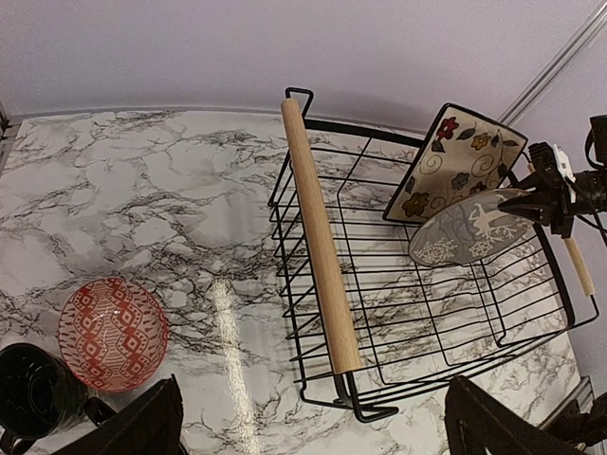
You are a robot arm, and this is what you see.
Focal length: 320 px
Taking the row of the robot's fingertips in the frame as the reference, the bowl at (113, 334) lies above it.
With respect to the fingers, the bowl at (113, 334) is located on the left.
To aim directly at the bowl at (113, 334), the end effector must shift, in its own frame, down.
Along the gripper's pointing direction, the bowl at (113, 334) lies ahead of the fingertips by 0.16 metres.
